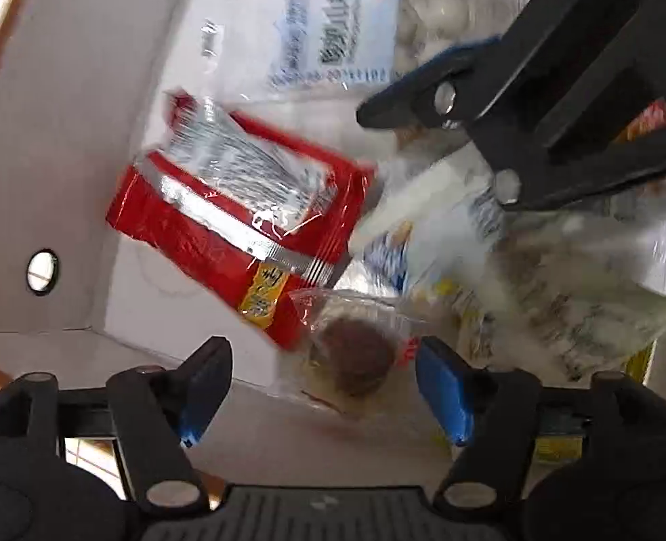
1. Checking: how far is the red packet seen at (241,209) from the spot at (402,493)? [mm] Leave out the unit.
167
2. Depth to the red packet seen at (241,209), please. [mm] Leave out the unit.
213
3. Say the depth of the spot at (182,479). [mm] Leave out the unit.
66
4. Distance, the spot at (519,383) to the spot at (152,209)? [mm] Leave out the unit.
184
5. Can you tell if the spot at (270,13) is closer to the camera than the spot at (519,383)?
nope
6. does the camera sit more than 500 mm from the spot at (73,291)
nope
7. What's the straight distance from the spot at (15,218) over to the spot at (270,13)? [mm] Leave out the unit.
153
